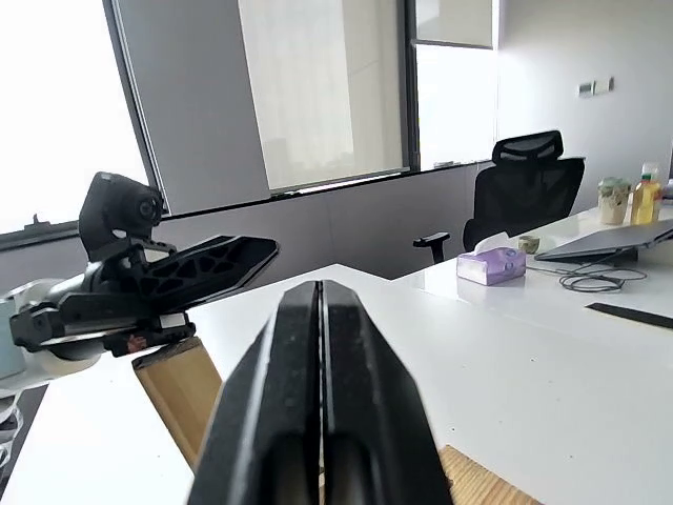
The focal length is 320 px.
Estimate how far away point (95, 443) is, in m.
0.45
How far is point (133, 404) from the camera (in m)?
0.52
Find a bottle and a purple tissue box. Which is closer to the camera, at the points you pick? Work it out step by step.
Bottle: at (646, 205), depth ≈ 90.9 cm
Purple tissue box: at (491, 267), depth ≈ 71.9 cm
Comparison: 71.9 < 90.9
Closer: purple tissue box
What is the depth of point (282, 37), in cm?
153.5
